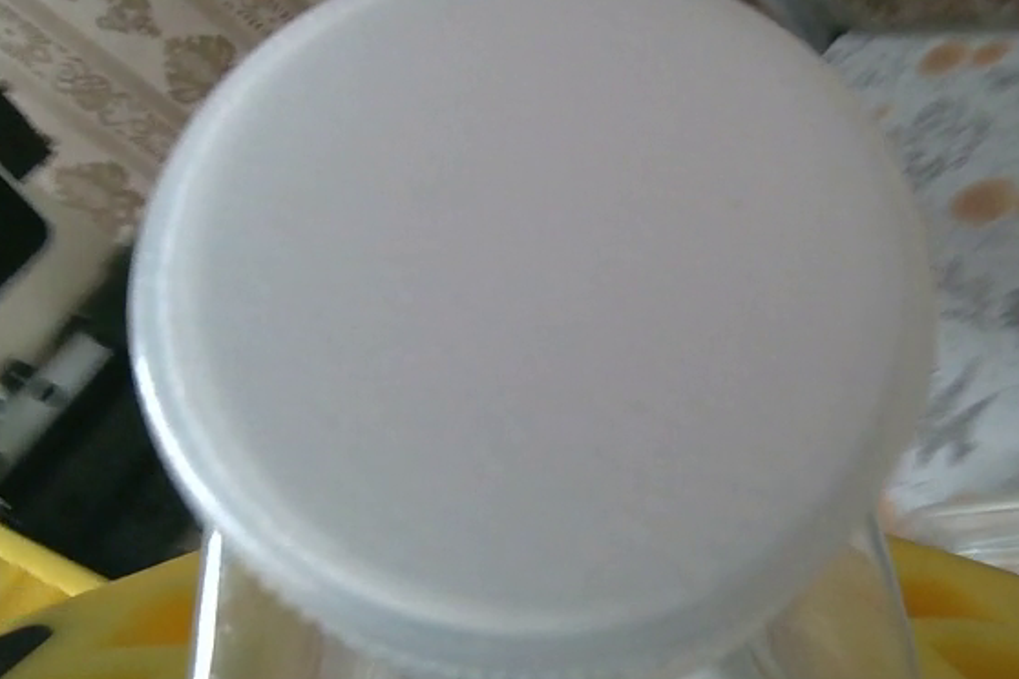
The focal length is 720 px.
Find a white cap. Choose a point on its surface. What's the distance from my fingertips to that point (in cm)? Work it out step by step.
Where the fingertips would meet: at (549, 539), depth: about 9.3 cm
White cap: at (532, 305), depth: about 5.4 cm
Forward = object depth - fingertip depth = 5.4 - 9.3 = -3.9 cm
Right of the fingertips: about -0.2 cm
Down from the fingertips: about -3.3 cm
Straight-line distance = sqrt(forward^2 + right^2 + down^2) = sqrt((-3.9)^2 + (-0.2)^2 + (-3.3)^2) = 5.1 cm
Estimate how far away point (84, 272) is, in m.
0.196
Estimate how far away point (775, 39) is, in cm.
6.3
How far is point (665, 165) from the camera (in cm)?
5.9
